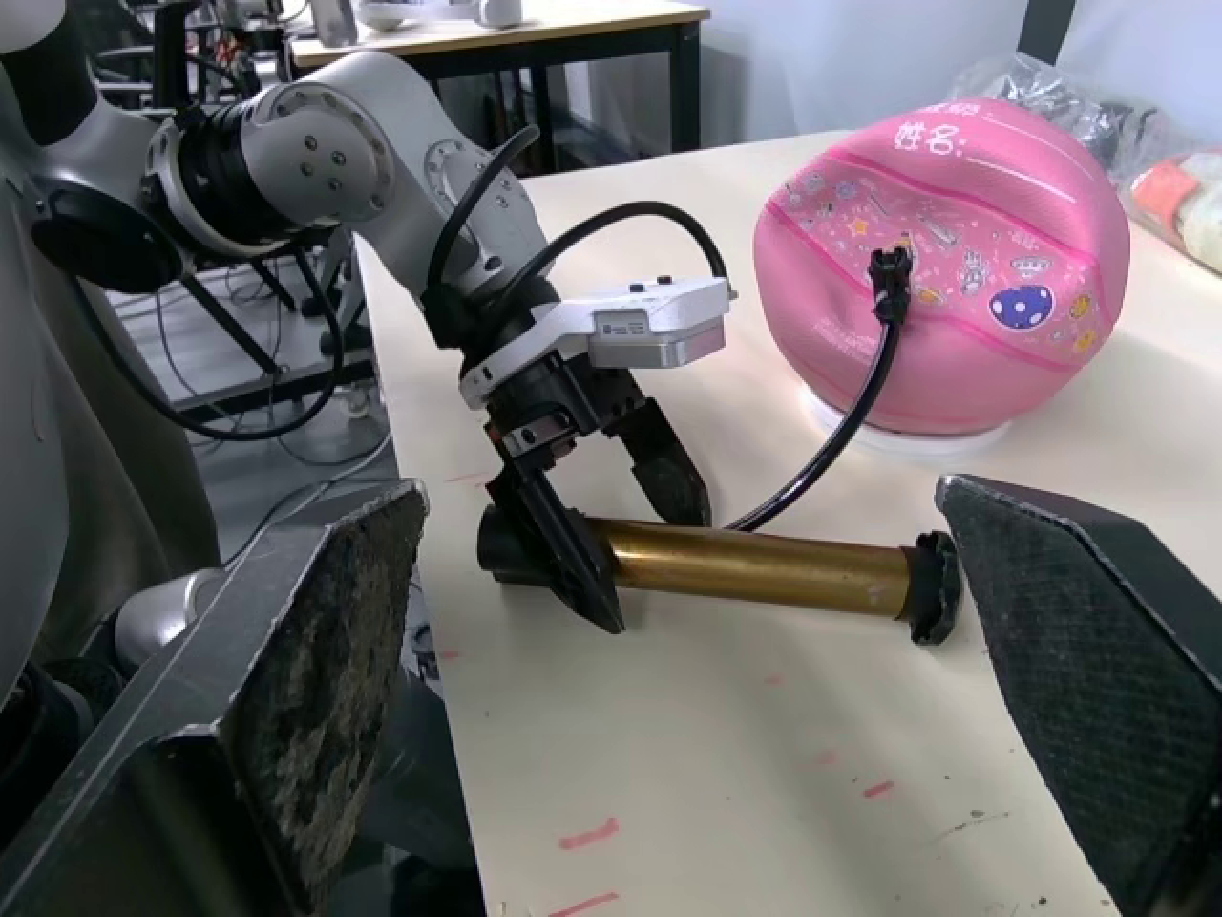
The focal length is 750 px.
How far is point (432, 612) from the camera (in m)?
0.324
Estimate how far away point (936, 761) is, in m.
0.266
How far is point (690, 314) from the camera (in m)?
0.266
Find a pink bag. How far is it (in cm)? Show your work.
Location: (1012, 224)
Edge pixels: (875, 126), (1018, 413)
Size in the image = √((1018 - 875)² + (413 - 126)²) = 321 px
Physical size ≈ 15.4 cm
Depth = focal length · physical size / size in the image = 750 · 15.4 / 321 = 36.0 cm
